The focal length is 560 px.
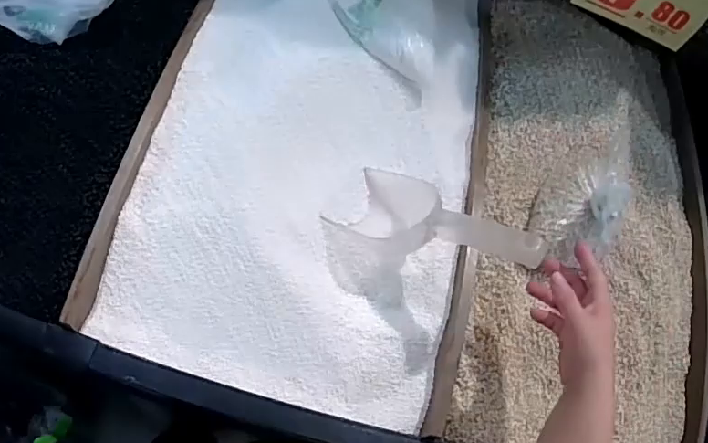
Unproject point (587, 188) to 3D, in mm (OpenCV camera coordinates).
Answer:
(300, -39, 665)

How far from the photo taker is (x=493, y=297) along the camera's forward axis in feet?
2.157

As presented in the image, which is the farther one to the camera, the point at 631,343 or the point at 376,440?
the point at 631,343

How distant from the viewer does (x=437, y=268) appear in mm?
643

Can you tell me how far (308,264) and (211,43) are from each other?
1.058 ft

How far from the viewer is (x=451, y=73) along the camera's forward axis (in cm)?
72.4

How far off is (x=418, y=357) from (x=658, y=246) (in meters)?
0.437

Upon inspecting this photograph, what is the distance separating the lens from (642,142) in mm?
775

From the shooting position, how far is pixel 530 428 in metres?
0.616

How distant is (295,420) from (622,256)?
495 millimetres

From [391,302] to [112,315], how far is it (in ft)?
1.009

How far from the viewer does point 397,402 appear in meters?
0.586

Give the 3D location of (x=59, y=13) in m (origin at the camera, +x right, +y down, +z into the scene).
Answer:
(-0.353, -0.259, 0.583)

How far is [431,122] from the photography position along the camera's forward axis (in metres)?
0.694

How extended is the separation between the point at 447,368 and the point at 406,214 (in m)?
0.182

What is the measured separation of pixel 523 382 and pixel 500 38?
1.727ft

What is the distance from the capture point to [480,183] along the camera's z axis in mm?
673

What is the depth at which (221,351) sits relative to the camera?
0.563 metres

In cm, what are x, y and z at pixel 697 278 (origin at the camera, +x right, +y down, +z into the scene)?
(53.4, 8.9, 73.5)
